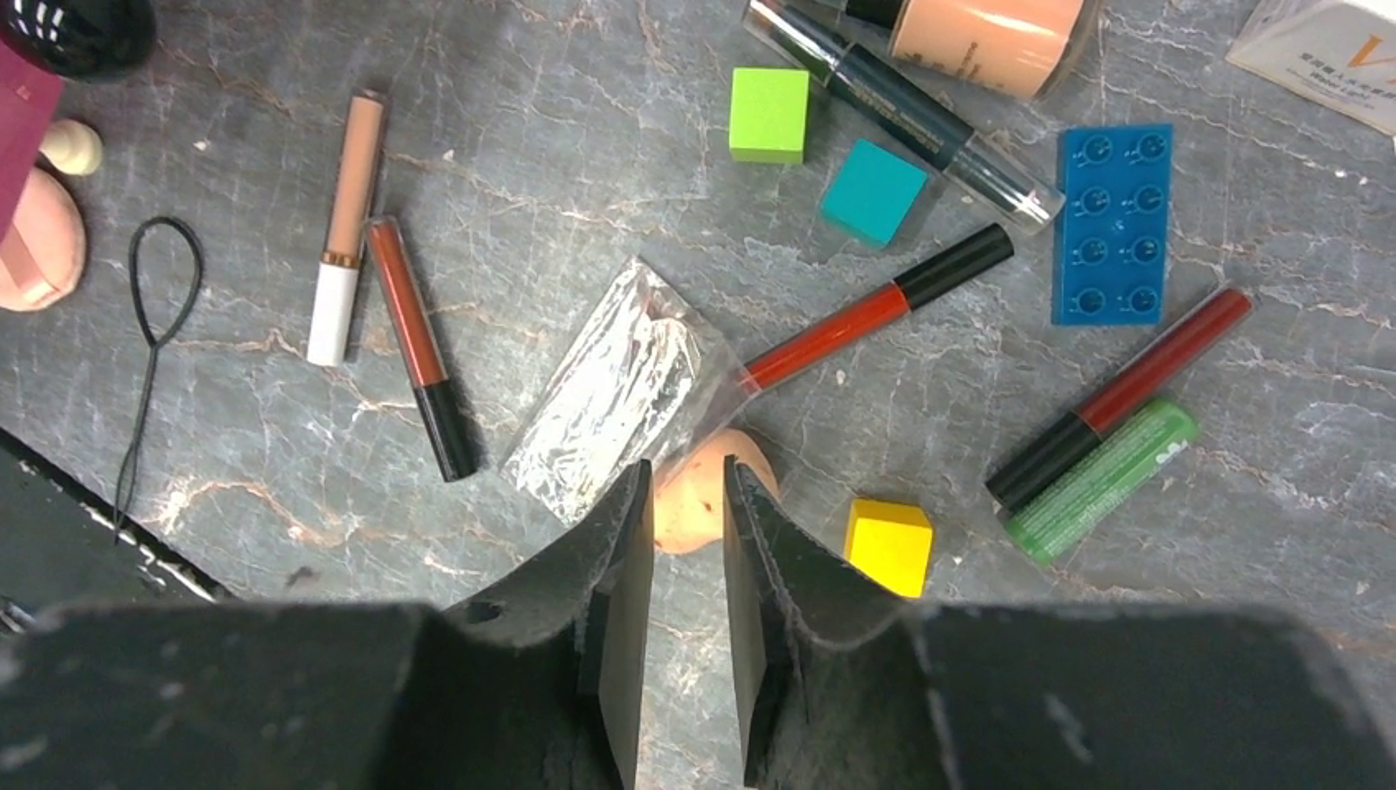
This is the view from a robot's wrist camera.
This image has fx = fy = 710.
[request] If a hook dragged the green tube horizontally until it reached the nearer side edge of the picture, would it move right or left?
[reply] Right
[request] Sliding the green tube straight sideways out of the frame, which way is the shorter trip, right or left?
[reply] Right
